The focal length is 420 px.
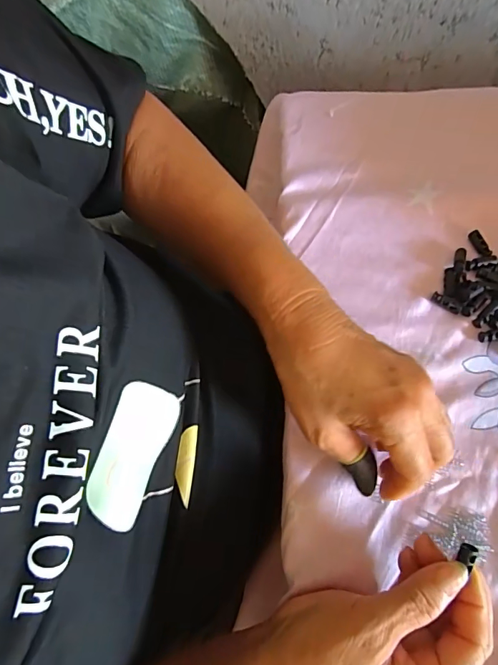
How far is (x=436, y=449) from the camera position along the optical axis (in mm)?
243

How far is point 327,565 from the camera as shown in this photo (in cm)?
25.5

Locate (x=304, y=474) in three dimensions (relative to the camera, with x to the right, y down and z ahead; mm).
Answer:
(40, 103, 286)

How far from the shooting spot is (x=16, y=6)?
0.249 metres

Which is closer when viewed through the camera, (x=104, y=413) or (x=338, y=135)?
(x=104, y=413)

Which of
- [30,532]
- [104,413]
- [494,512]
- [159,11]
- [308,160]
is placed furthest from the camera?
[159,11]

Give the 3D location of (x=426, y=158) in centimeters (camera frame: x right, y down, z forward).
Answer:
(16.0, -14.9, 40.0)

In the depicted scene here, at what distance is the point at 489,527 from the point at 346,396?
0.150 metres

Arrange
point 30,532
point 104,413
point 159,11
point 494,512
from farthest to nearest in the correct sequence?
point 159,11, point 494,512, point 104,413, point 30,532

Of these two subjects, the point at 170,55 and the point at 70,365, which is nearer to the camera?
the point at 70,365

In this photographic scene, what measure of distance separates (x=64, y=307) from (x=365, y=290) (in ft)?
0.776

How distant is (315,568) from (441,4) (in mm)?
714

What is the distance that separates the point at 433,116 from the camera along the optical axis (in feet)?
1.391

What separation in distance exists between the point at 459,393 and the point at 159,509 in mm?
229

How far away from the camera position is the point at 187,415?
0.269m

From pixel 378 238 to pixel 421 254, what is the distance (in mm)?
37

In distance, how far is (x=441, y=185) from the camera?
38.8 centimetres

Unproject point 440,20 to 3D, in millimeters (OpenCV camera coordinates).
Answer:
(264, -412, 635)

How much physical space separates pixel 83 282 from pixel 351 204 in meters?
0.254

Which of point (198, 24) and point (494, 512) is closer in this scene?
point (494, 512)

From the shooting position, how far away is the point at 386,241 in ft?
1.206

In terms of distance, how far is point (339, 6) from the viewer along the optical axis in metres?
0.627

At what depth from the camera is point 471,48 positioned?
66.3 cm
